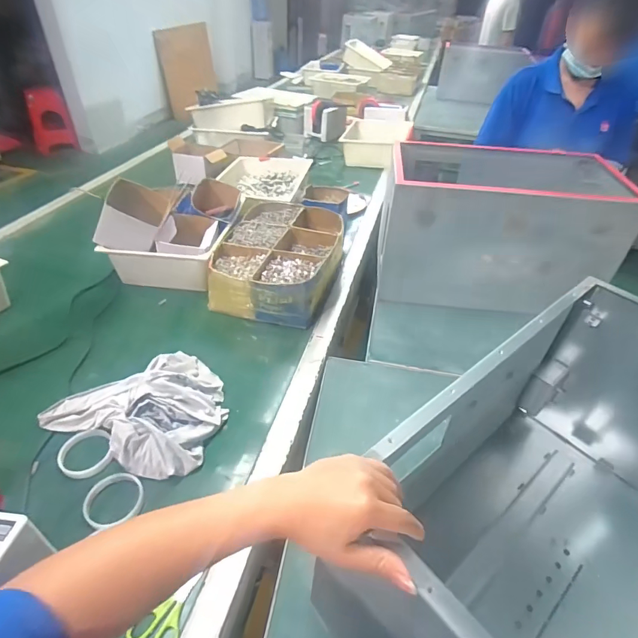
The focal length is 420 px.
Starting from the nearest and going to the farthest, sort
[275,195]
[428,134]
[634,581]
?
[634,581], [275,195], [428,134]

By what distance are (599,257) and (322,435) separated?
2.325 feet

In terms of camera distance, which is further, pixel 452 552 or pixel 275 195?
pixel 275 195

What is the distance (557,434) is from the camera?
77.6 cm

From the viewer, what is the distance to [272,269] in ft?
3.182

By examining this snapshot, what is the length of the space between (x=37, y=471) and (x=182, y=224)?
0.672 m

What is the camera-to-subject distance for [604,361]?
681mm

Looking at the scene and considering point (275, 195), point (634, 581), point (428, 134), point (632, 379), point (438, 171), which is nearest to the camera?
point (634, 581)

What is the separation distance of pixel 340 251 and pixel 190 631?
0.832m

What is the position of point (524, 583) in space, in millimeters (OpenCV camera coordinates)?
(284, 365, 575)

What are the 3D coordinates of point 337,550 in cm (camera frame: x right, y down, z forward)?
(1.3, 16.2, 29.2)

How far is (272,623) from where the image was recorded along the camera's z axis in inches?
20.74

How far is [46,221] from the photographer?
1410mm

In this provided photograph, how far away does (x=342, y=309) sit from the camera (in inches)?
39.75

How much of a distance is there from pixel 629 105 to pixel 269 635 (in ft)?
5.058

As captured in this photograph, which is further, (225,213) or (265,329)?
(225,213)

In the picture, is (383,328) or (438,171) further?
(438,171)

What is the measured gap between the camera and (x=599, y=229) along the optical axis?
875mm

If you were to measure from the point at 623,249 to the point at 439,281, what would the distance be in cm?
39.0

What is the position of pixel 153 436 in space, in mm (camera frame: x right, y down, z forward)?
(-263, 187, 660)

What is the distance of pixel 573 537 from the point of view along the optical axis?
73.9 cm

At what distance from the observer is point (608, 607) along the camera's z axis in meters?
0.548

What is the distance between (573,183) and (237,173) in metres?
1.062
